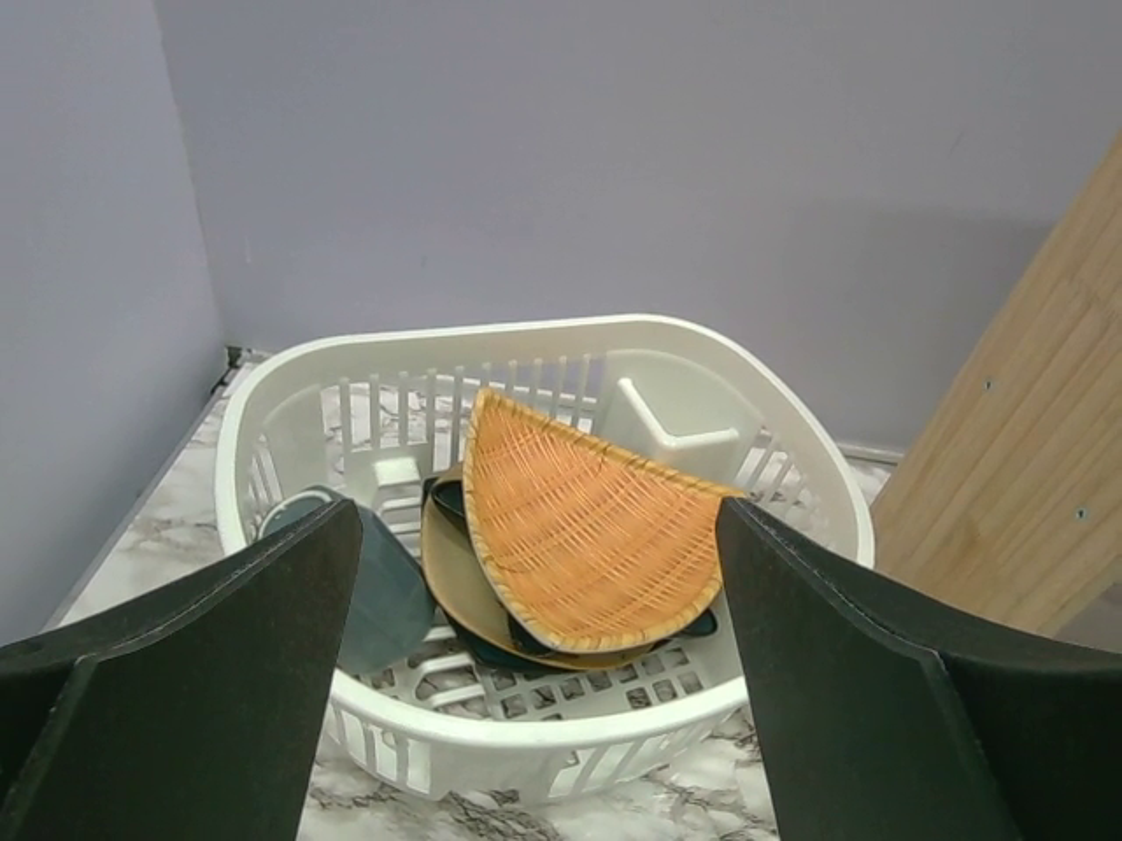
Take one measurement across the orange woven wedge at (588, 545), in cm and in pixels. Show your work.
Actual size ≈ 18.4 cm
Opposite edges: (465, 496), (714, 596)
Size in pixels = √((714 − 465)² + (596 − 496)²) = 268 px
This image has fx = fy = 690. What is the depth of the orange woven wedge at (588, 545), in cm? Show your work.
Distance from the camera = focal length × actual size ÷ size in pixels = 690 × 18.4 ÷ 268 = 47.4 cm
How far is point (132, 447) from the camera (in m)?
0.586
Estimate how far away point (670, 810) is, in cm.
44.3
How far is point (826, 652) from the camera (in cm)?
9.0
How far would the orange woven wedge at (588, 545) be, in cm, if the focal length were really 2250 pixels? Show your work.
Distance from the camera = focal length × actual size ÷ size in pixels = 2250 × 18.4 ÷ 268 = 154.5 cm
